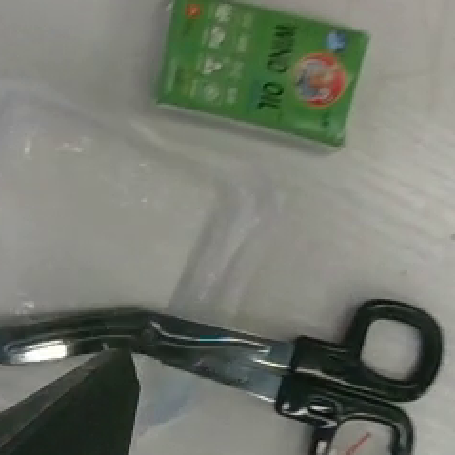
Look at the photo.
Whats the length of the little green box 0.056 metres
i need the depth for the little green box 0.213 metres
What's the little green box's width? 0.033 metres
